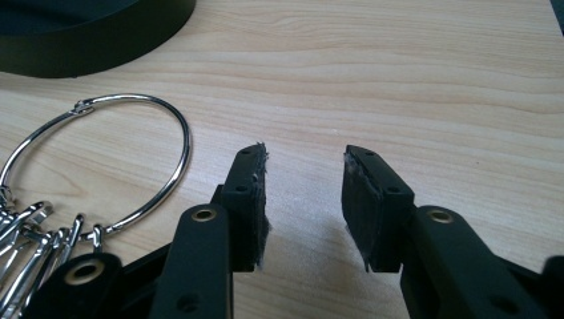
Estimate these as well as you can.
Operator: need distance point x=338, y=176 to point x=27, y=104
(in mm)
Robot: 187 mm
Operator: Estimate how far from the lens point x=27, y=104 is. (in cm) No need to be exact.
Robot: 17 cm
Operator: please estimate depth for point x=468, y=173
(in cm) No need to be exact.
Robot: 13 cm
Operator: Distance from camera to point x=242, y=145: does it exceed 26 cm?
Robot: no
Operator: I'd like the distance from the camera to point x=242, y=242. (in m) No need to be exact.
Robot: 0.07 m
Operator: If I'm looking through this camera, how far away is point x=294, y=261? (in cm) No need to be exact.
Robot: 11 cm
